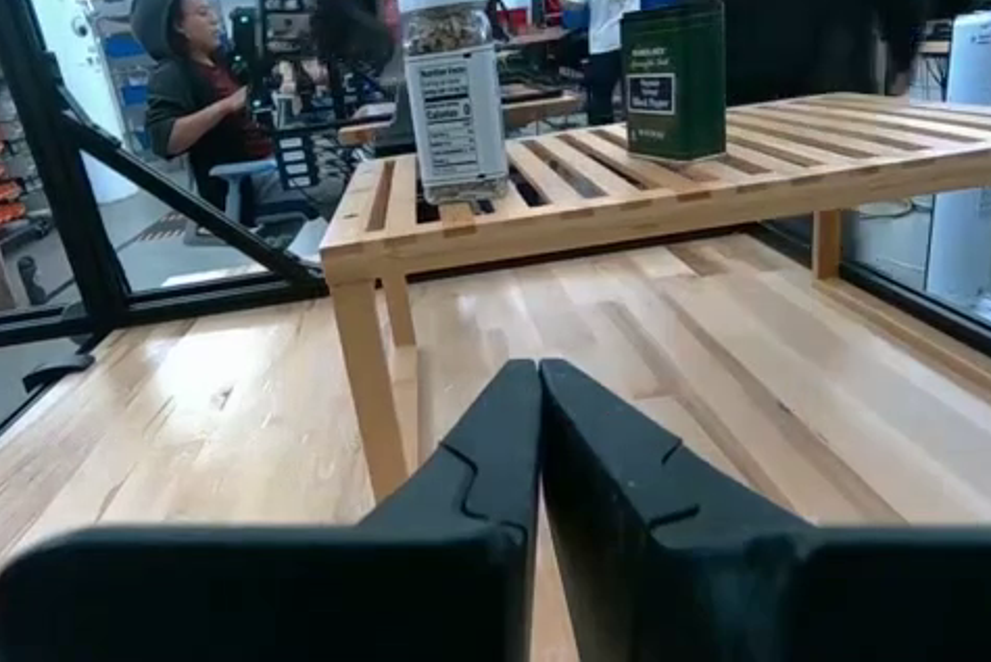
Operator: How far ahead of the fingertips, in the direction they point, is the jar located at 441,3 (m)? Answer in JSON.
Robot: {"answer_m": 0.265}
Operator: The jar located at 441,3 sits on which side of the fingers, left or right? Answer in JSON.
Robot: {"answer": "left"}
